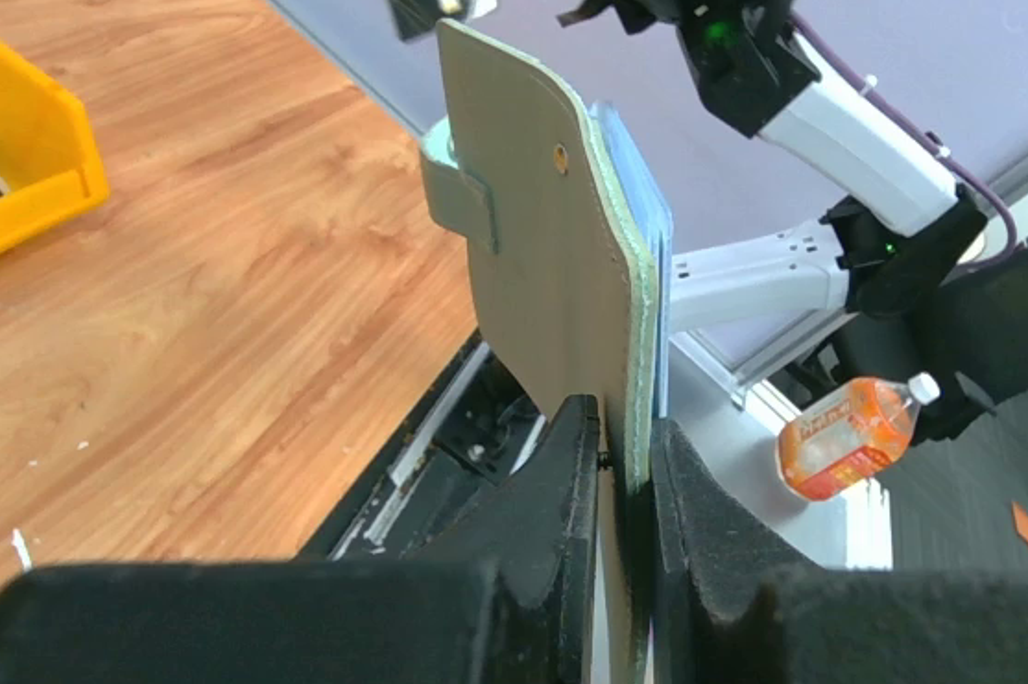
Query: As a diptych made by cutting this image in two, which panel shows the orange bottle at pixel (846, 439), left or right?
Result: right
Query: Is a small rightward camera yaw a good way to centre the orange bottle at pixel (846, 439)?
Result: yes
